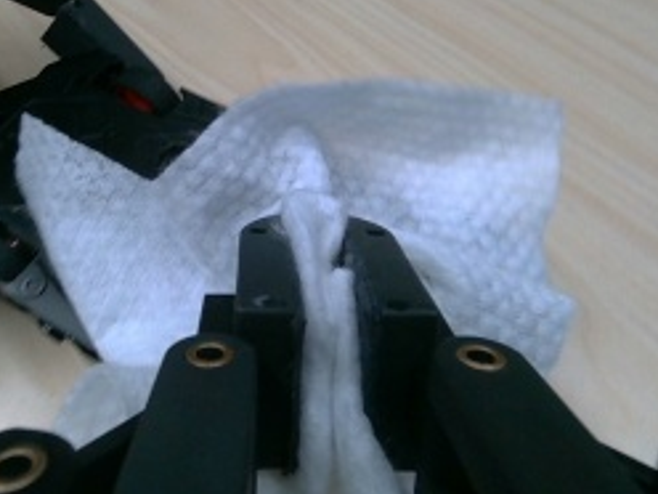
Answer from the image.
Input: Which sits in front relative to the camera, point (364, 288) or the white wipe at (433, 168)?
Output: Point (364, 288).
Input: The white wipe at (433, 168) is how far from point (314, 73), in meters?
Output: 0.095 m.
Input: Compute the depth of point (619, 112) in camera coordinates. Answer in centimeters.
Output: 21.5 cm.
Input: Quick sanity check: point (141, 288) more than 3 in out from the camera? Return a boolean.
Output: True
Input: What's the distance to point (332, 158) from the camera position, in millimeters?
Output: 134 mm.
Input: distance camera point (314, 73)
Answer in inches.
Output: 8.5 in.
